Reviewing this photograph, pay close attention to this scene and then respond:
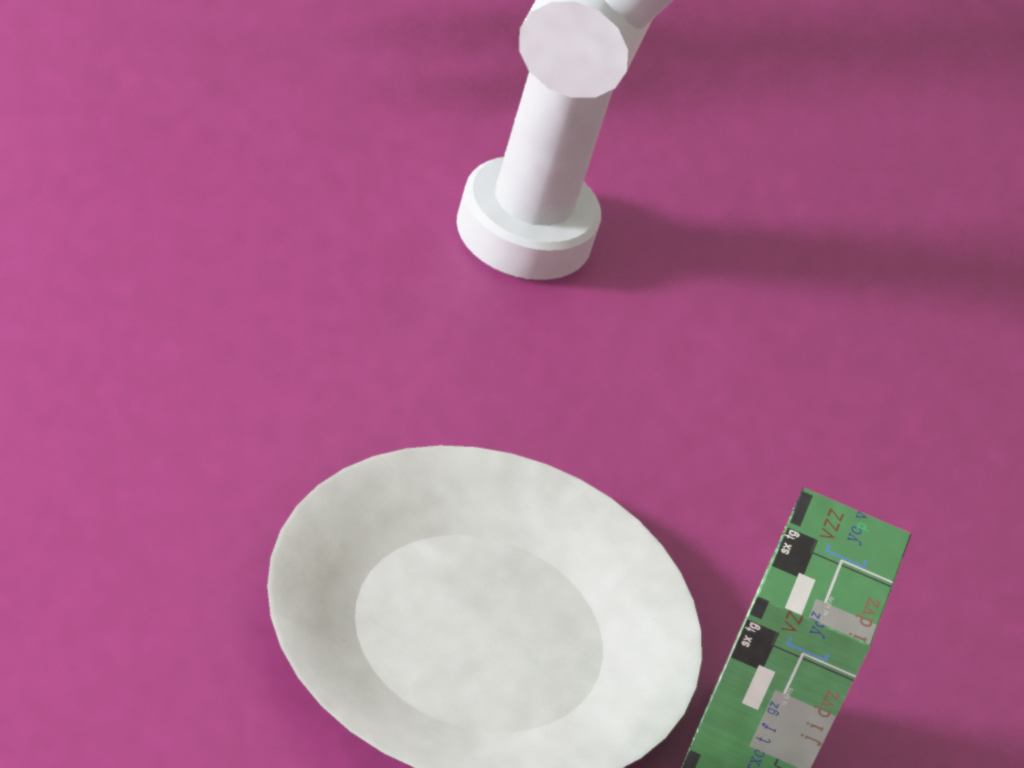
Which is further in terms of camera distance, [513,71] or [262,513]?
[513,71]

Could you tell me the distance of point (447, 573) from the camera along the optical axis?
1.660m

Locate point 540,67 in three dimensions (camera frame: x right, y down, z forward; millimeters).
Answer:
(18, -200, 1758)

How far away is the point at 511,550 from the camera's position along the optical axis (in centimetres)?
168.5

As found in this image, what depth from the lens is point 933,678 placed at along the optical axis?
169.5 centimetres

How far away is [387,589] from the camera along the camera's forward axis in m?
1.641

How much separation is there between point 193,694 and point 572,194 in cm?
47.2

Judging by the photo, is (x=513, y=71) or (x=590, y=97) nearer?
(x=590, y=97)

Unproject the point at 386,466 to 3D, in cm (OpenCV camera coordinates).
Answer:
(-7.6, 5.0, 168.6)

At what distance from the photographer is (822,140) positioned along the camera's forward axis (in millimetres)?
2052

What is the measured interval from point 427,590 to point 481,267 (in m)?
0.300

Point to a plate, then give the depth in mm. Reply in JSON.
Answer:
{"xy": [483, 613], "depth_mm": 1644}

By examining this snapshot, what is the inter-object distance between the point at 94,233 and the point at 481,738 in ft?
1.494

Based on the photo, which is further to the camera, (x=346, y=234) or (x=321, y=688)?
(x=346, y=234)

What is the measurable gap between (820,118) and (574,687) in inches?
24.33

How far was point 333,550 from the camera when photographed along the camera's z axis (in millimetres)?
1642

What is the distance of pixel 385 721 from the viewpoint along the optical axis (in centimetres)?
155.8

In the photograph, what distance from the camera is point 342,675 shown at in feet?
5.174
